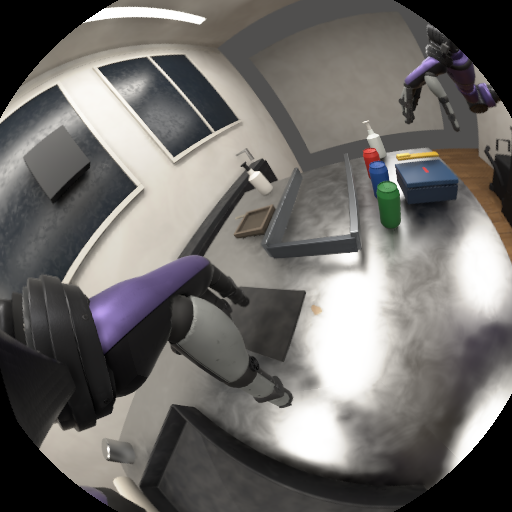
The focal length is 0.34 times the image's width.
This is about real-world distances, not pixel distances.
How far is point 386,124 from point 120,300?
4.212 m

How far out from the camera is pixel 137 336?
0.070 m

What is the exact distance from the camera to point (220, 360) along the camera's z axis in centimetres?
11.8

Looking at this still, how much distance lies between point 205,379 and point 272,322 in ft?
0.754

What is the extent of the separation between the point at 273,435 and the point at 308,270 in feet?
1.213

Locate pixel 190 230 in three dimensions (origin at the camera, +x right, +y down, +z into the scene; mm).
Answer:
(-376, -147, 952)

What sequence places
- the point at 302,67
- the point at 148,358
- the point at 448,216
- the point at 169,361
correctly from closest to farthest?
the point at 148,358 → the point at 448,216 → the point at 169,361 → the point at 302,67

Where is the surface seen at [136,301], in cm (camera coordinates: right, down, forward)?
(-6.9, 2.6, 8.3)

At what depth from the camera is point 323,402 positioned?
0.203 metres

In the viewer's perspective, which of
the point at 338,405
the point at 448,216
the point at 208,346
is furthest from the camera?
the point at 448,216

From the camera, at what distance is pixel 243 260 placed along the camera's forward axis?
0.582 metres

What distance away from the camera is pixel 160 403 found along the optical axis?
0.345m

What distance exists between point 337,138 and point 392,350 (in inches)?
157.06

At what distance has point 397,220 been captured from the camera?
302 mm

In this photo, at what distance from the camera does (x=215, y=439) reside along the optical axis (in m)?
0.181

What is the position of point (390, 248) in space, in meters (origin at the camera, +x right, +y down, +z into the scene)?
(0.298, -0.017, 0.308)

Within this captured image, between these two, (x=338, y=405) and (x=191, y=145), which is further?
(x=191, y=145)

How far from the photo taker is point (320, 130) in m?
2.824

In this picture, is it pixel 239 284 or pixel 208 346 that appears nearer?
pixel 208 346

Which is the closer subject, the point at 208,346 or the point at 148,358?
the point at 148,358

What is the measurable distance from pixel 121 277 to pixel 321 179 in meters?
0.982

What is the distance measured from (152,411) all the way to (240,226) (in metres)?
0.768

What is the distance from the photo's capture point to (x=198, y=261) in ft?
0.593
